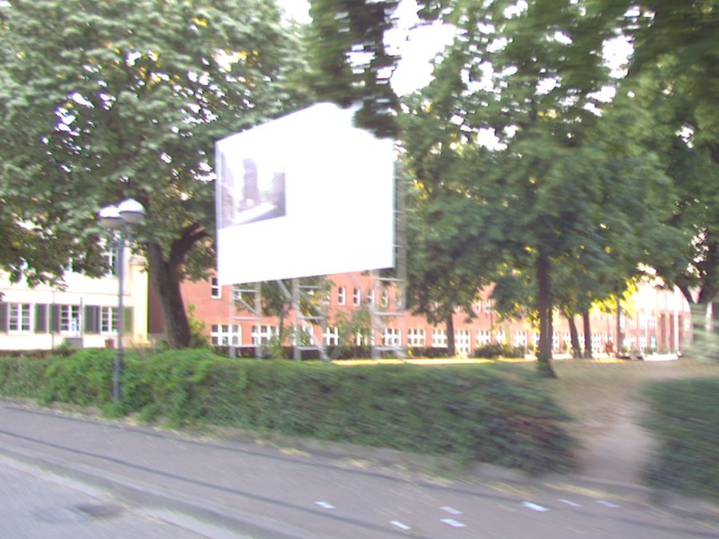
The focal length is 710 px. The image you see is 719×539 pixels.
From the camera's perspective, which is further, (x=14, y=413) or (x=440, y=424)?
(x=14, y=413)

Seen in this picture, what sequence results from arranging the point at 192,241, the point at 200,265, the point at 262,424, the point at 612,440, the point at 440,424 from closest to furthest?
the point at 440,424 → the point at 612,440 → the point at 262,424 → the point at 192,241 → the point at 200,265

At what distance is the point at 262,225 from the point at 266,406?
3.64 m

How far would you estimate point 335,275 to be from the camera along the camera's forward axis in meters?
11.1

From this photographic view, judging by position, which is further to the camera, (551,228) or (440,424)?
(551,228)

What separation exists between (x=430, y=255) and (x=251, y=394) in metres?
5.93

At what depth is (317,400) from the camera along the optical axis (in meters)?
9.16

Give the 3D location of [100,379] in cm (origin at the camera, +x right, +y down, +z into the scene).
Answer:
(-471, 199, 1393)

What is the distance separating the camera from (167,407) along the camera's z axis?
12235 mm

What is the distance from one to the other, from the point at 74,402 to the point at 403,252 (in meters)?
8.40

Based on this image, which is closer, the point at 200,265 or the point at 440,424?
the point at 440,424

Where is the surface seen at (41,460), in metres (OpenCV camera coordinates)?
(-3.83, 2.28, 9.25)

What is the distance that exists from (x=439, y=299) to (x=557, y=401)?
605 inches

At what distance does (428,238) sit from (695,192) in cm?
1571

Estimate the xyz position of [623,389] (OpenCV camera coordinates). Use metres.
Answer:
(6.16, 2.71, 15.90)

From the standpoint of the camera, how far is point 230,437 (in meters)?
10.6

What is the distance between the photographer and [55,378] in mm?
16246

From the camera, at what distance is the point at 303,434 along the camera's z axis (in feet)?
30.8

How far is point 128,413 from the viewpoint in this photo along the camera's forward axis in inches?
524

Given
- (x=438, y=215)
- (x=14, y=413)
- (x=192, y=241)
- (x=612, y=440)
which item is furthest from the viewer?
(x=192, y=241)

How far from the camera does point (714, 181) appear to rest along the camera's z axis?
24.8 m

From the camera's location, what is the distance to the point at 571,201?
52.4 ft

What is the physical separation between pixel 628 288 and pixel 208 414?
21753mm
